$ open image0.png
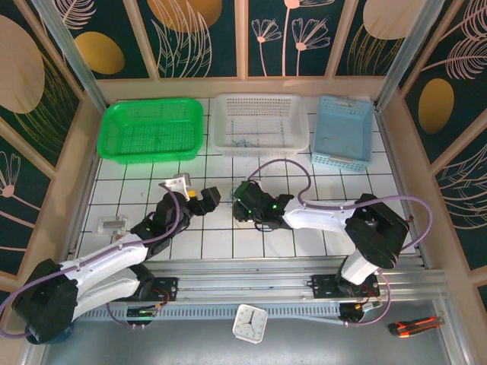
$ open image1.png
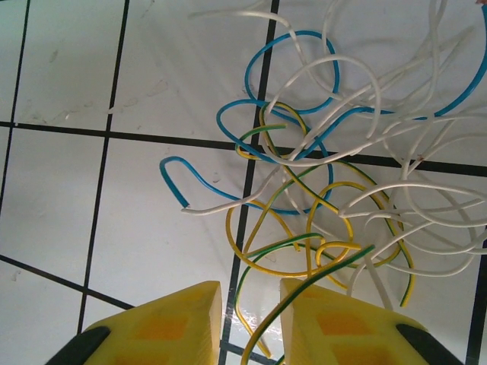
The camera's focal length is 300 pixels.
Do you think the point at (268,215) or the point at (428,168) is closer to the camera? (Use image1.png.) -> Comparing the point at (268,215) and the point at (428,168), the smaller distance from the camera belongs to the point at (428,168).
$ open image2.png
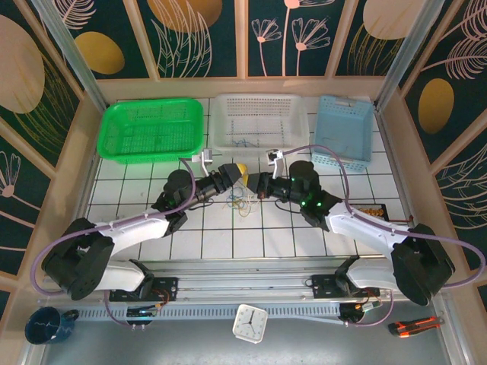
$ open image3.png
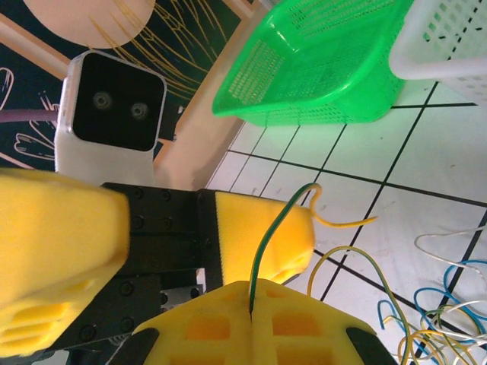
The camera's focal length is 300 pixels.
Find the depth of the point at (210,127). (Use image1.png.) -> The point at (210,127) is at a depth of 16.0 cm.
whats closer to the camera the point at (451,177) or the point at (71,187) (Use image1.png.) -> Of the point at (451,177) and the point at (71,187), the camera is closer to the point at (451,177).
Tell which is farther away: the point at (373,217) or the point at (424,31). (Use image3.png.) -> Between the point at (373,217) and the point at (424,31), the object deeper in the scene is the point at (373,217).
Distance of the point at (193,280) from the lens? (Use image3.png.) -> The distance between the lens and the point at (193,280) is 17.0 cm.
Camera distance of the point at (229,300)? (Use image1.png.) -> The camera depth at the point at (229,300) is 15.0 cm.
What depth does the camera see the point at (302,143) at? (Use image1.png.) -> The photo places the point at (302,143) at a depth of 13.5 cm.
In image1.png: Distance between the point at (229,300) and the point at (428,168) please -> distance from the point at (229,300) to the point at (428,168) is roughly 10.8 cm
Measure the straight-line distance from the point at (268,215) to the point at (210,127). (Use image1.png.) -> The point at (268,215) and the point at (210,127) sit about 5.6 cm from each other.
